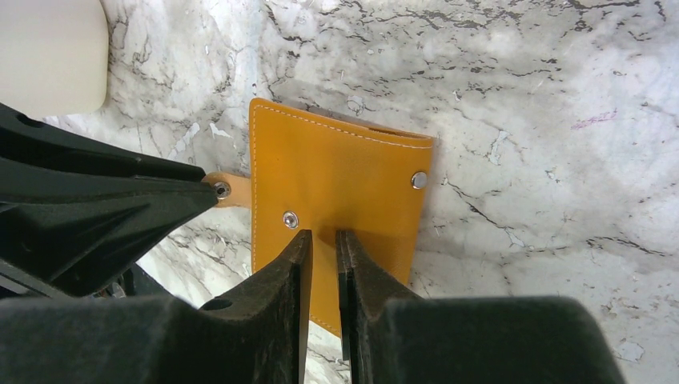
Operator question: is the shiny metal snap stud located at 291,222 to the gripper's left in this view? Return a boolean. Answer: true
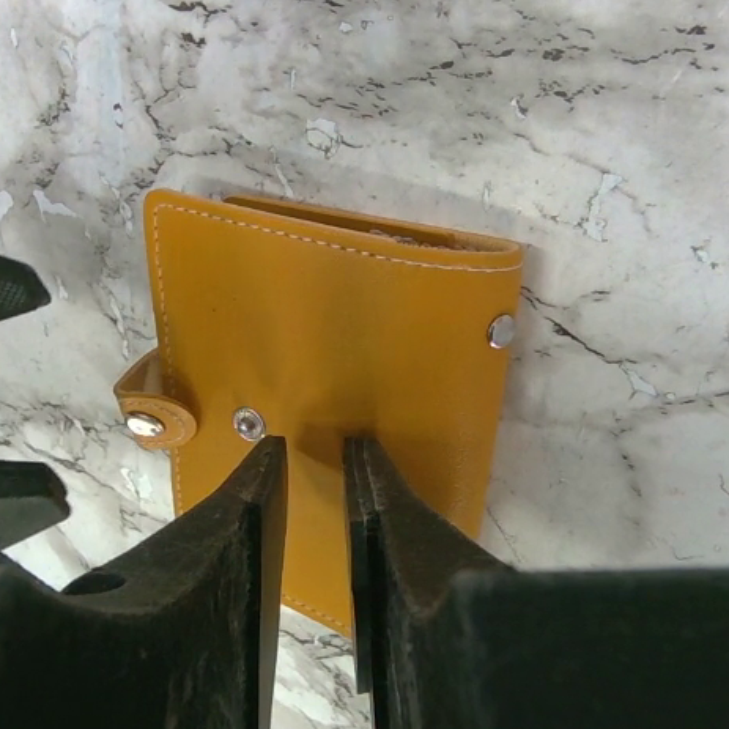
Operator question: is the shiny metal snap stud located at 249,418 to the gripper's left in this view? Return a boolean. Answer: true
